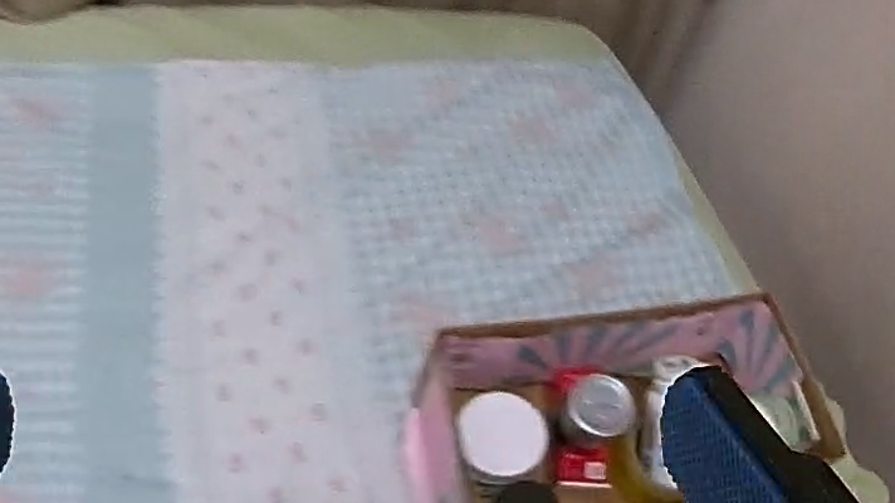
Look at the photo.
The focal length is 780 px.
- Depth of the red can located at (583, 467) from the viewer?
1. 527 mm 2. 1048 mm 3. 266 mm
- 1.
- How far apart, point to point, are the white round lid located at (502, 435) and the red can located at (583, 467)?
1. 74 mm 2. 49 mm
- 1.
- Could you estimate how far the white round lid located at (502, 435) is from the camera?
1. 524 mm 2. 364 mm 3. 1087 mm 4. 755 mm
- 1.
